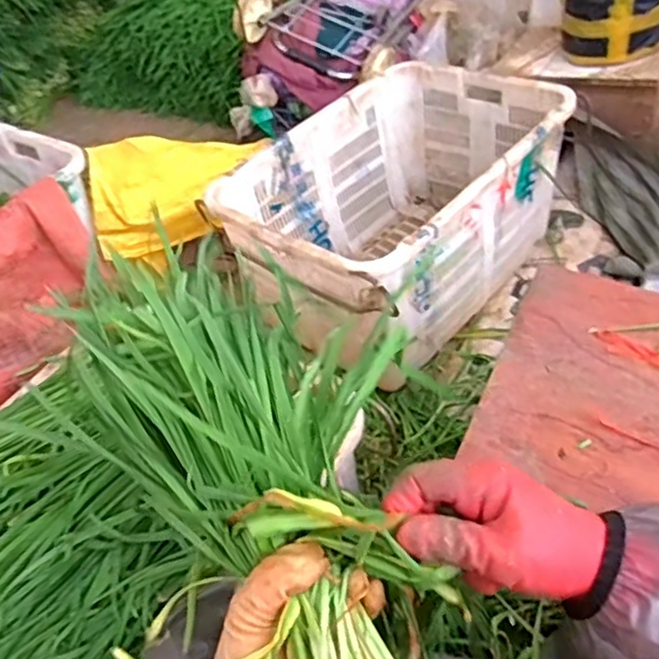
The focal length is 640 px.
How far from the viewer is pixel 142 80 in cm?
223.7

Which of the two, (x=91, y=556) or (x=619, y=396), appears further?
(x=619, y=396)

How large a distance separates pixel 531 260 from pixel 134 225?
0.93m

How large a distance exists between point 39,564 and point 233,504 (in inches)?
14.22

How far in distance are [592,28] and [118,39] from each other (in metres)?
1.54

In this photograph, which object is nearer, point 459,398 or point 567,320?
point 567,320

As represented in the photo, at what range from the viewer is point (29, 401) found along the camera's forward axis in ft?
2.97

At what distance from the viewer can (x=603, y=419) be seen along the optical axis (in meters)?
0.75

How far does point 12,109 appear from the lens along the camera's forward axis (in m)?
2.27

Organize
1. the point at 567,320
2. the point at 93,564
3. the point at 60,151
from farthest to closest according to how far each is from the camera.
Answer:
the point at 60,151 → the point at 567,320 → the point at 93,564

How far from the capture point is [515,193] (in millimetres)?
1305

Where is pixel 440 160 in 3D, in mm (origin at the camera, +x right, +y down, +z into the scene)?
(298, -456, 1741)

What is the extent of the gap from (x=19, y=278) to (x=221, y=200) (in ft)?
1.39

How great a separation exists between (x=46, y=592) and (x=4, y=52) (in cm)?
215.1

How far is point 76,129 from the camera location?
226.4cm

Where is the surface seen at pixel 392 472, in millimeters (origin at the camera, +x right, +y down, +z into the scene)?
(106, 241, 1086)

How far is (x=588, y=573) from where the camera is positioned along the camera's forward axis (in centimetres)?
33.4

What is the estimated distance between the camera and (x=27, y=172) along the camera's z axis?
158.6cm

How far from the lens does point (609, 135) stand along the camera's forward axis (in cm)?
157.6

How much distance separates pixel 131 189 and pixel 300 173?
0.41 metres

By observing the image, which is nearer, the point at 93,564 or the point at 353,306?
the point at 93,564

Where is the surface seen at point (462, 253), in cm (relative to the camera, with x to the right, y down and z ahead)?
(25.5, -14.6, 123.7)

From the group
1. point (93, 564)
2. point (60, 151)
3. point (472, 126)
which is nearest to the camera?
point (93, 564)
